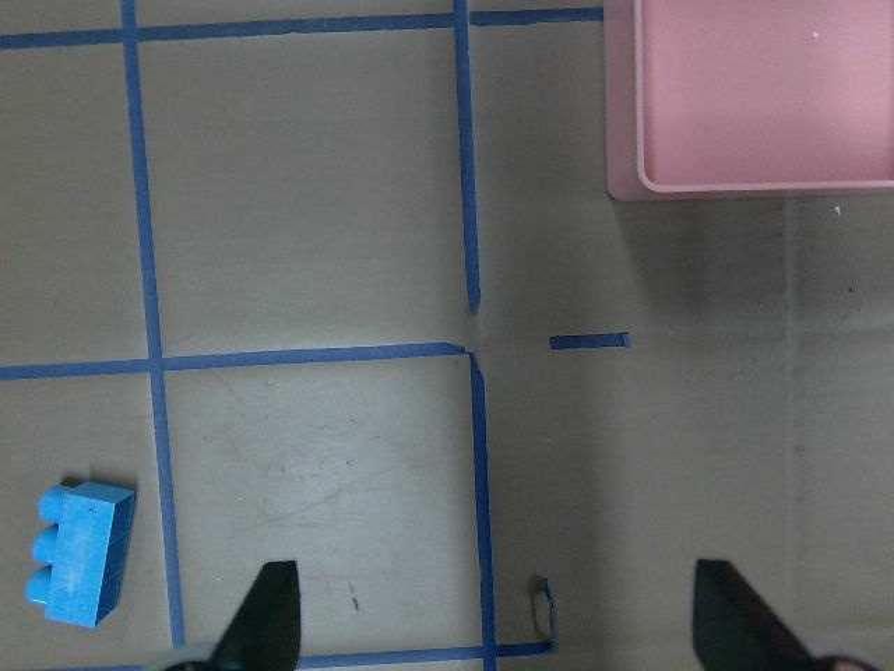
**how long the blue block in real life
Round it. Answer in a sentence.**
It's about 0.10 metres long.

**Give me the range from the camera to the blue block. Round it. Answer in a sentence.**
I'd say 0.46 metres.

